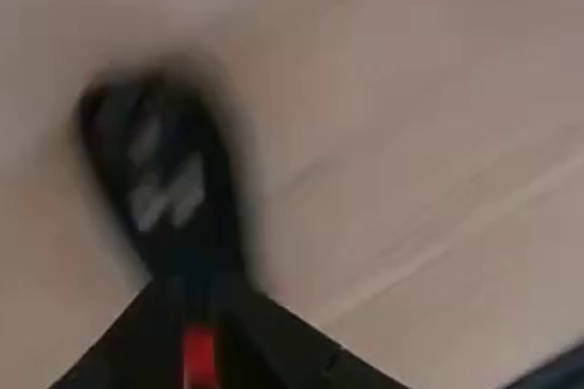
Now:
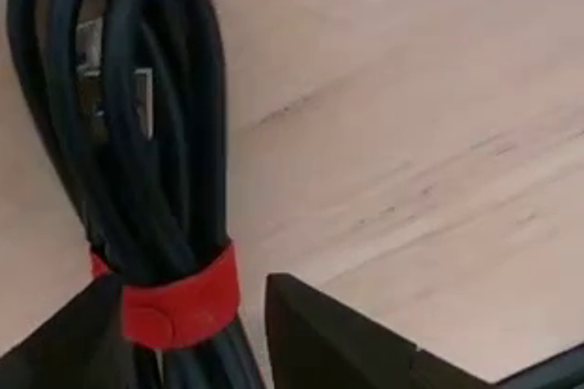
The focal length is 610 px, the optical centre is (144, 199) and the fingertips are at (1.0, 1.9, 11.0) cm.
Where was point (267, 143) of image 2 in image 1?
[297, 198]
